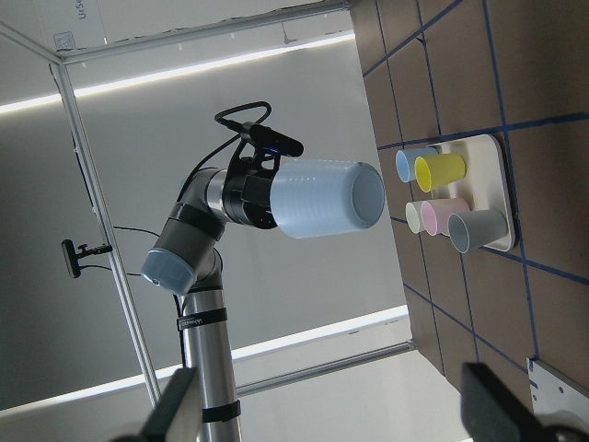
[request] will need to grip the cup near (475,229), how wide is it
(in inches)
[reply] Approximately 2.5 inches
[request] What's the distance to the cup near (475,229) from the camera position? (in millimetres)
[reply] Approximately 770 millimetres
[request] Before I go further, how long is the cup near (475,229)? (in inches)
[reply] Approximately 4.1 inches
